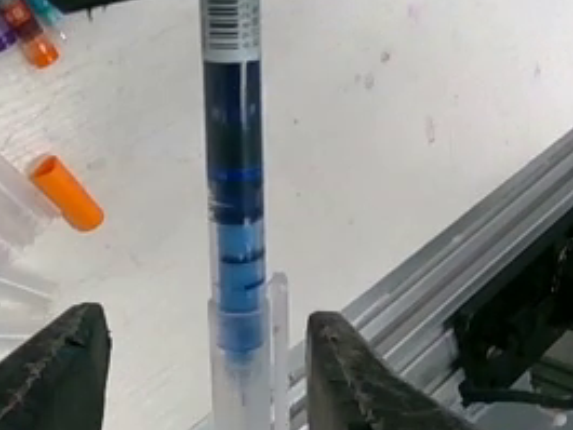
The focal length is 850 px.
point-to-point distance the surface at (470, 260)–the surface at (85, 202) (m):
0.25
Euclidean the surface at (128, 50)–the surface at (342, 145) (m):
0.12
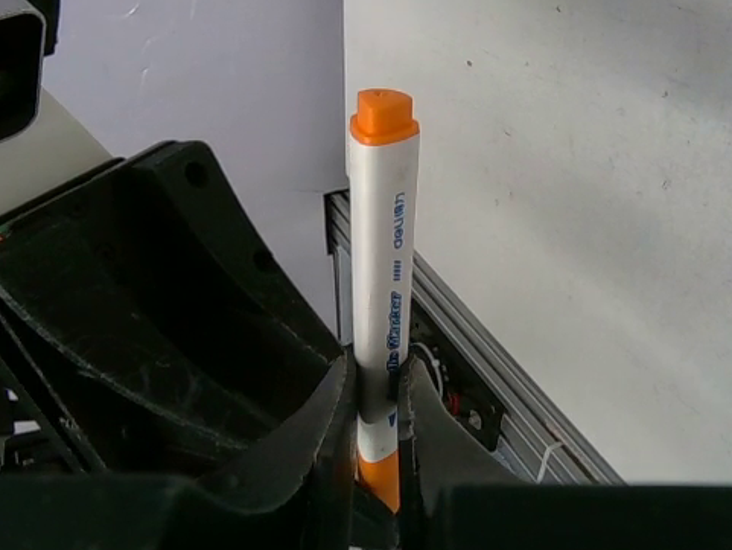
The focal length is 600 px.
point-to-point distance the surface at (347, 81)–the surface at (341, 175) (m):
0.16
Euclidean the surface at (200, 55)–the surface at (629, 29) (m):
0.49
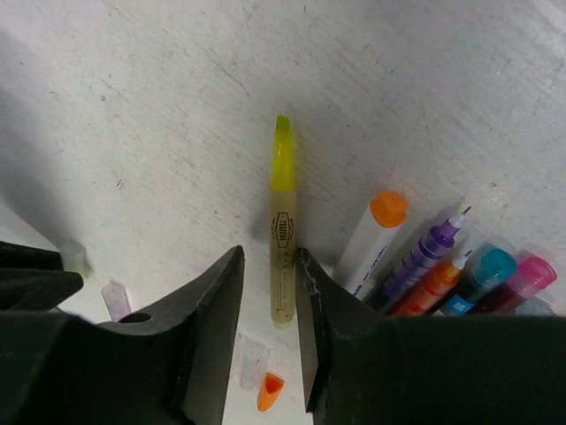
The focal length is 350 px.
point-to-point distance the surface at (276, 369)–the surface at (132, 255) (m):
0.11
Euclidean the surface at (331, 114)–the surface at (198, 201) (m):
0.08
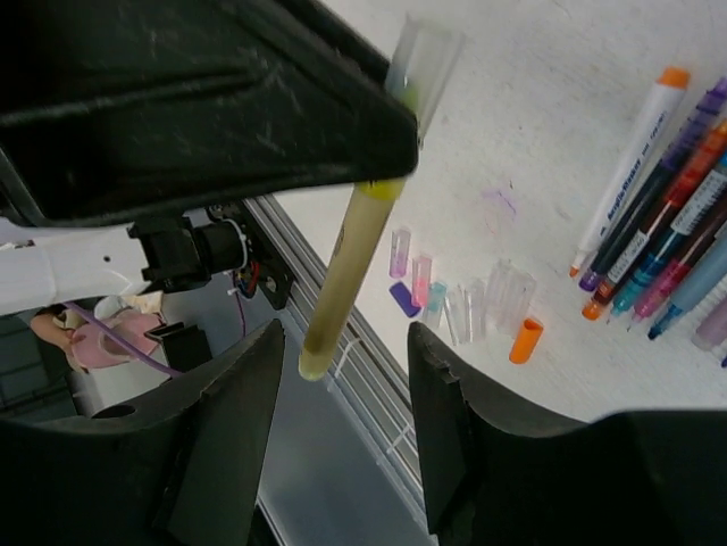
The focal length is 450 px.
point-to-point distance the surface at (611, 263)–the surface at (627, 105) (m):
0.08
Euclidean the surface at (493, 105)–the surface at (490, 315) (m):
0.14
